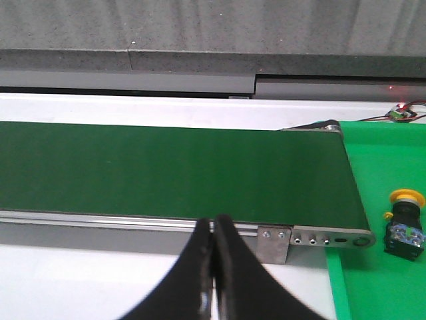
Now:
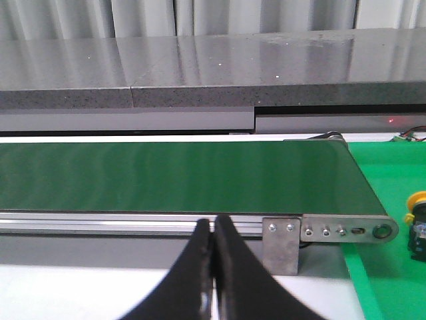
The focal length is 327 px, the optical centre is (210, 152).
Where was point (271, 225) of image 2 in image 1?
[266, 232]
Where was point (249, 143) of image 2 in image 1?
[249, 132]
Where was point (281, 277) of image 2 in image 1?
[272, 266]
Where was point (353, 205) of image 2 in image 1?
[339, 216]
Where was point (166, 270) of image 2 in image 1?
[171, 255]
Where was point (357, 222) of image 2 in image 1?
[340, 234]
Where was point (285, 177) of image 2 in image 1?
[280, 178]
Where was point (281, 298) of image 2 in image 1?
on the gripper
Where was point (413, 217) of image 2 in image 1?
[391, 215]
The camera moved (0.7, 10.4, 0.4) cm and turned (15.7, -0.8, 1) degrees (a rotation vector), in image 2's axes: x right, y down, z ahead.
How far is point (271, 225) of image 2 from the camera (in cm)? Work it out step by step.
In image 1: (266, 232)
Lens distortion: small
Without the rotation = (266, 232) rotated by (-15.7, 0.8, -1) degrees = (280, 336)
Disparity in y = 336 - 225 = 111 px
Pixels from centre = 336 - 152 = 184 px
Depth = (focal length * move down - pixels from centre * move ahead) / disparity = (327 * 10.4 - 184 * 0.4) / 111 = (3400.8 - 73.6) / 111 = 3327.2 / 111 = 30.0 cm
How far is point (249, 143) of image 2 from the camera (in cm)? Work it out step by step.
In image 1: (249, 132)
Lens distortion: small
Without the rotation = (249, 132) rotated by (-15.7, 0.8, -1) degrees = (255, 222)
Disparity in y = 222 - 143 = 79 px
Pixels from centre = 222 - 152 = 70 px
Depth = (focal length * move down - pixels from centre * move ahead) / disparity = (327 * 10.4 - 70 * 0.4) / 79 = (3400.8 - 28) / 79 = 3372.8 / 79 = 42.7 cm
